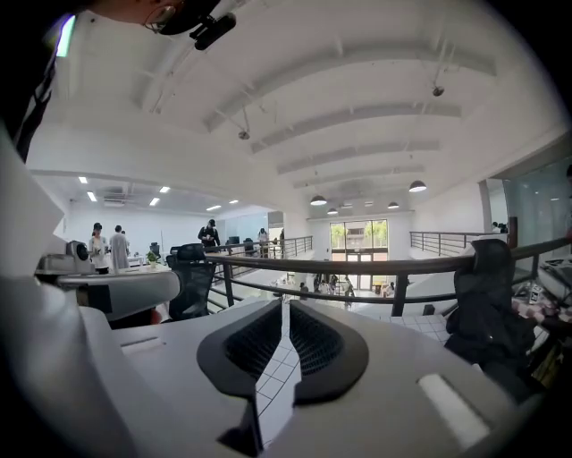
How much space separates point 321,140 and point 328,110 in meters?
1.037

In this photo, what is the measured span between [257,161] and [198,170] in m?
2.100

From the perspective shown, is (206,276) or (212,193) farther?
(212,193)

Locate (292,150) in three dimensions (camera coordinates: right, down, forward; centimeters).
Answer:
(18.3, -247.7, 378.0)

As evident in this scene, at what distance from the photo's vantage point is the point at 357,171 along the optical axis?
4.628 m

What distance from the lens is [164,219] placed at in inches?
197.26

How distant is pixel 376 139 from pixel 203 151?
4533mm

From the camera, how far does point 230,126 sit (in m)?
2.347

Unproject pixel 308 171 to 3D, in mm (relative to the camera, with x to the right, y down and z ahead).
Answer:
(835, -2277, 4827)

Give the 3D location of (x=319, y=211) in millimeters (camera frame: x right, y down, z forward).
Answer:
(1688, -1018, 6790)

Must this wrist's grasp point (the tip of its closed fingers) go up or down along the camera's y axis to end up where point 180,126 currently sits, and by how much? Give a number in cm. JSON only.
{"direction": "up", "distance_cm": 205.3}

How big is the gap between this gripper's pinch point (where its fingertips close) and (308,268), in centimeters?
75.1

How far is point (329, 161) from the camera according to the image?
400.3 cm

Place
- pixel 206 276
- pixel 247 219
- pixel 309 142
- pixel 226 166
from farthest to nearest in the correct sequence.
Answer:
pixel 247 219, pixel 309 142, pixel 226 166, pixel 206 276

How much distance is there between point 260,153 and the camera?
3.753 meters

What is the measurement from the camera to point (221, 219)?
20.560 feet

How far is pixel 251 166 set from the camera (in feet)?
12.391

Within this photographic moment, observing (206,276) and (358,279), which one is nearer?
(206,276)

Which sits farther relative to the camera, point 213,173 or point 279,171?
point 279,171

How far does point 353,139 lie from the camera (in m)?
3.125

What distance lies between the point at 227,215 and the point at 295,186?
11.413 feet

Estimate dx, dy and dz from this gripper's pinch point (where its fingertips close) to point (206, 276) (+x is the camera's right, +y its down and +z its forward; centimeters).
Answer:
(-75.4, 38.1, 103.5)

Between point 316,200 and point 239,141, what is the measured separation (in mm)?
2739

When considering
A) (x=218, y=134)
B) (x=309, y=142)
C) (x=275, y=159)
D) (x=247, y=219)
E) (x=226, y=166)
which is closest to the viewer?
(x=218, y=134)

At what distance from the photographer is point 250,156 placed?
11.853 ft

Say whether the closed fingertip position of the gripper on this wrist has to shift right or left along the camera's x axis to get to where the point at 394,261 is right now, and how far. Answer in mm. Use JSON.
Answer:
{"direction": "right", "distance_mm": 594}

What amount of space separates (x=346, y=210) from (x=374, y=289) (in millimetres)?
4172
